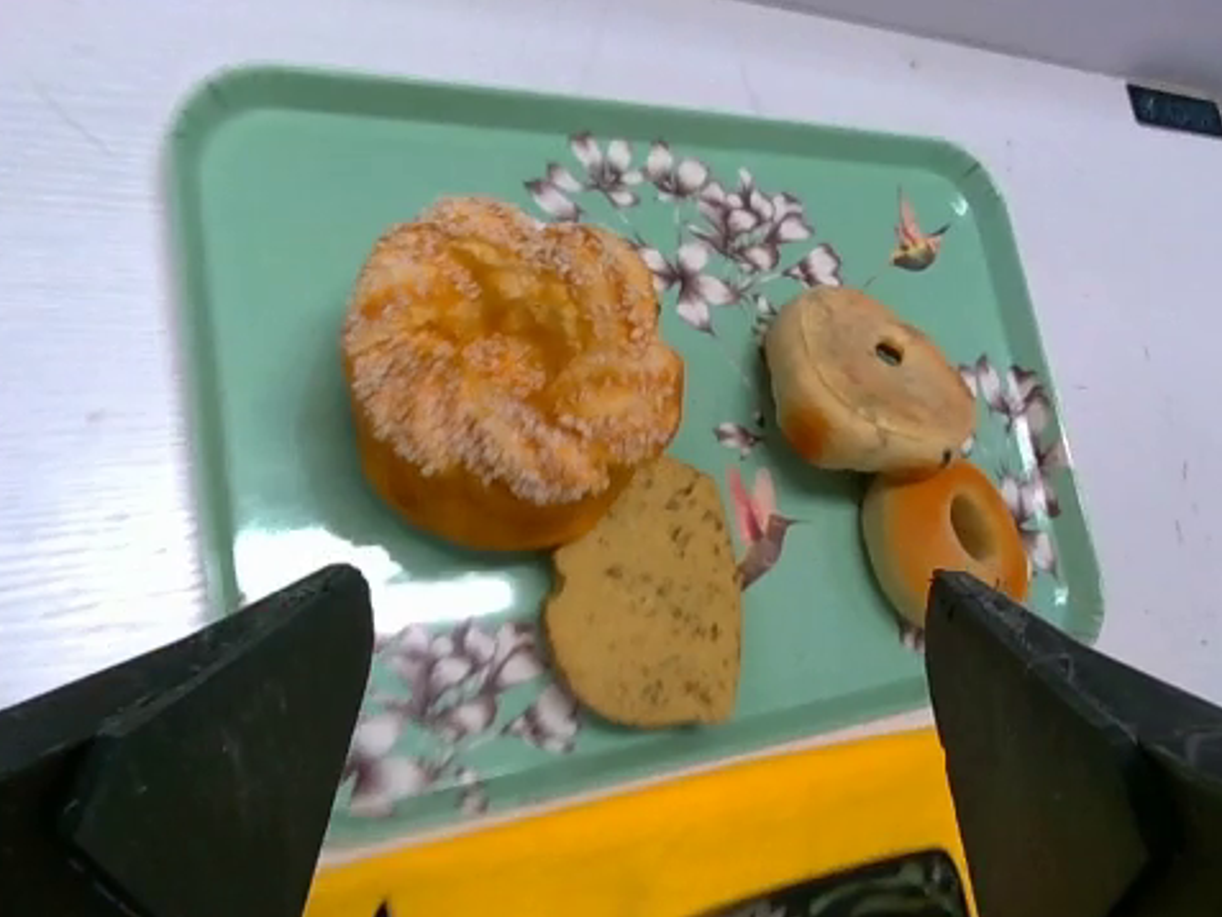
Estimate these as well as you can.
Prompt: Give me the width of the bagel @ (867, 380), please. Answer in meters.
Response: 0.108 meters

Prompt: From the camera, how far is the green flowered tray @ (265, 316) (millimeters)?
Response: 396 millimeters

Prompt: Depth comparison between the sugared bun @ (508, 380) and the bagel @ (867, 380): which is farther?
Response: the bagel

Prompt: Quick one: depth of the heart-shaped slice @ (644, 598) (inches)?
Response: 16.4 inches

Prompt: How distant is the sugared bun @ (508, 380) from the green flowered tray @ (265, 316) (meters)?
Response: 0.118 meters

